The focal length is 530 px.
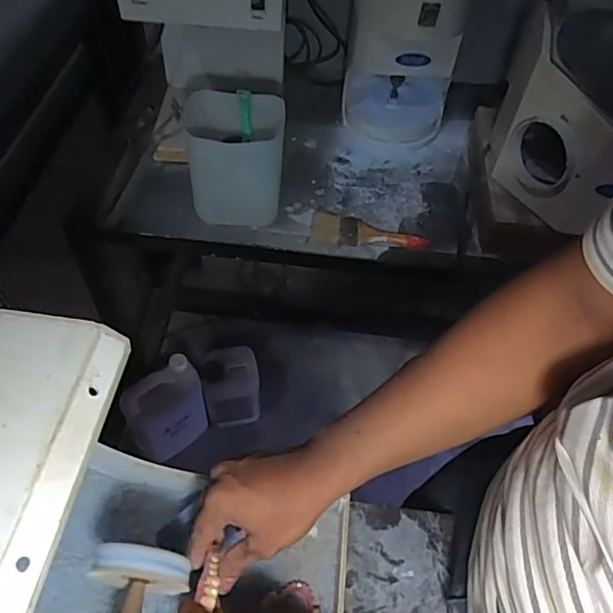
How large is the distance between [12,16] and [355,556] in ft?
3.003

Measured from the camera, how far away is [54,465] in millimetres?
306

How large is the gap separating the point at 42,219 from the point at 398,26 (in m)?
0.677

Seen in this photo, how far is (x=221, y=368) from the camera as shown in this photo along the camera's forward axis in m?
1.303

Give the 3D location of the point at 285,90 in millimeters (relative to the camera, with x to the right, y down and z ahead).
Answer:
(-44, -466, 1132)

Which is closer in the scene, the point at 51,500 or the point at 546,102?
the point at 51,500

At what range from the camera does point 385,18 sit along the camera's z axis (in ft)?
2.821

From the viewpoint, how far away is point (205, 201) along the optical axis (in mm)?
850

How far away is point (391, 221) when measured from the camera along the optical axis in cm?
93.1

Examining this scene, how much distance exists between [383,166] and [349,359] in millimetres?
742

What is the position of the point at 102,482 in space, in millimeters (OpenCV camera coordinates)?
(-225, 194, 593)

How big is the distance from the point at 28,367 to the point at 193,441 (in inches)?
41.83

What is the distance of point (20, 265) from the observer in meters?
0.939

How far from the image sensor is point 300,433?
1491mm

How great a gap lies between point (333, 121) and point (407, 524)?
794 millimetres

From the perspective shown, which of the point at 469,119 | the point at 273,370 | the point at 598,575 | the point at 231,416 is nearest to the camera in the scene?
the point at 598,575

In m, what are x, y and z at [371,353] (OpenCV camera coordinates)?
(0.204, 0.147, 1.671)

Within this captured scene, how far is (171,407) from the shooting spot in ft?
4.021

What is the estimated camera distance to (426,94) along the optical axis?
1060 millimetres

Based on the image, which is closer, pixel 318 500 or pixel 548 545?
pixel 548 545

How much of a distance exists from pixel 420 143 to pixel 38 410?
92.3 centimetres

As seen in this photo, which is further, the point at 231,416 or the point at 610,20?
the point at 231,416

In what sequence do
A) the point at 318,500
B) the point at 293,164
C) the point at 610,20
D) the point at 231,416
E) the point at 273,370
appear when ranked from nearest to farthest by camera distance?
the point at 318,500 < the point at 610,20 < the point at 293,164 < the point at 231,416 < the point at 273,370
